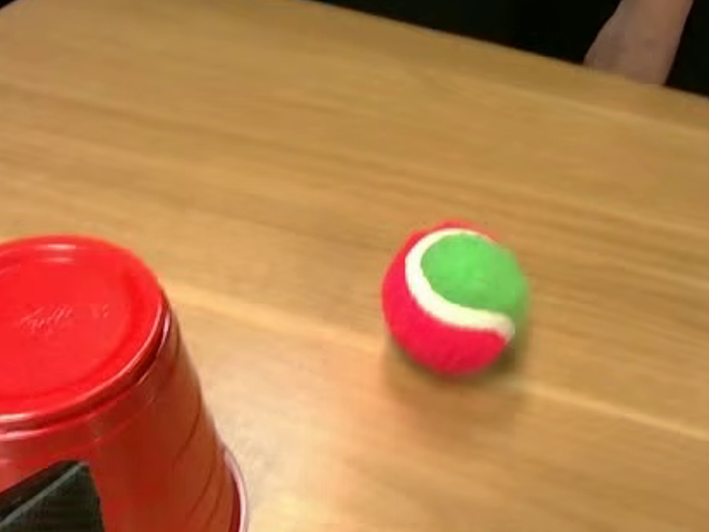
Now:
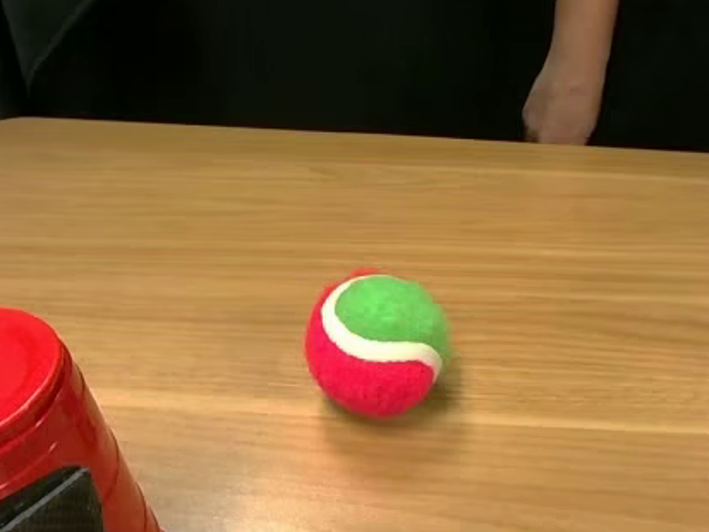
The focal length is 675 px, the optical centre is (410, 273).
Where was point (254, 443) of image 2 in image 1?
[318, 371]
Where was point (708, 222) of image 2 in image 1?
out of view
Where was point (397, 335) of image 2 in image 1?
[479, 303]
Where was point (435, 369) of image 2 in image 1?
[507, 338]
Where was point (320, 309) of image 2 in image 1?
[404, 257]
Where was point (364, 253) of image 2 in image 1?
[451, 182]
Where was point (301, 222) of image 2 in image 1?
[391, 133]
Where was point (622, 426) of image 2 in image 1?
[679, 427]
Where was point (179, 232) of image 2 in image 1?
[268, 122]
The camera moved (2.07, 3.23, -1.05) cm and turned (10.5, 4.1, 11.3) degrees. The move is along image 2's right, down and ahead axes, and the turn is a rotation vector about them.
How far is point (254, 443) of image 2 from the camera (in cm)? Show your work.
Same point in image 1: (318, 371)
Lens distortion: small
With the camera's turn undone = (318, 371) rotated by (-10.5, -4.1, -11.3) degrees = (298, 526)
Parallax in y = 526 - 443 = 83 px
Pixels from centre = 526 - 273 = 253 px
Depth = (focal length * move down - pixels from centre * move ahead) / parallax = (675 * 3.23 - 253 * (-1.05)) / 83 = (2180.25 - (-265.65)) / 83 = 2445.9 / 83 = 29.5 cm
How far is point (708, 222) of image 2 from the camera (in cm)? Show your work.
Same point in image 1: out of view, so can't triangulate
Estimated depth ~ 49.4 cm
